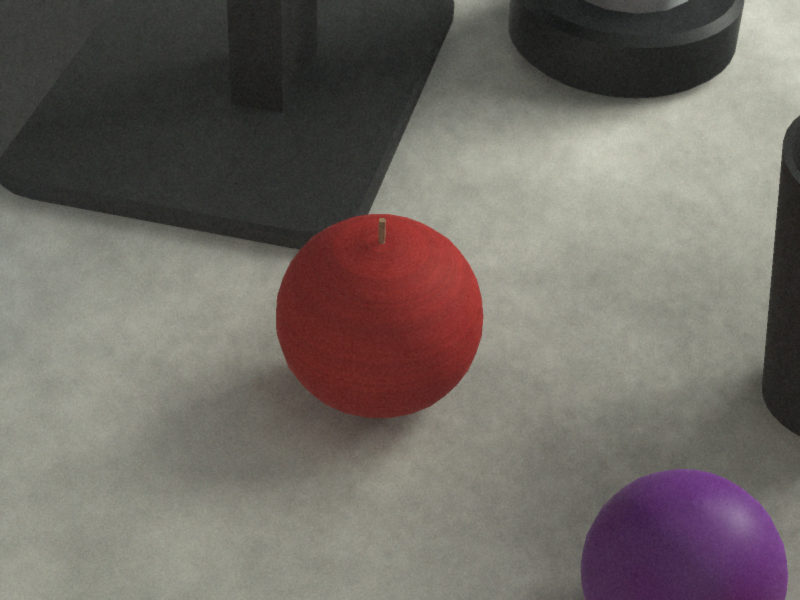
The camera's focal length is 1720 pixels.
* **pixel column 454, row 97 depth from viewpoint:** 82.2 cm
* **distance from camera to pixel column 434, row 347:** 61.7 cm
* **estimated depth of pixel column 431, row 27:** 85.0 cm
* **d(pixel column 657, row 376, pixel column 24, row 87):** 27.2 cm
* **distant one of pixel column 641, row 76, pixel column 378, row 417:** Pixel column 641, row 76
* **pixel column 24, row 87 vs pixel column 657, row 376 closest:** Pixel column 24, row 87
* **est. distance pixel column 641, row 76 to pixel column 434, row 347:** 25.2 cm
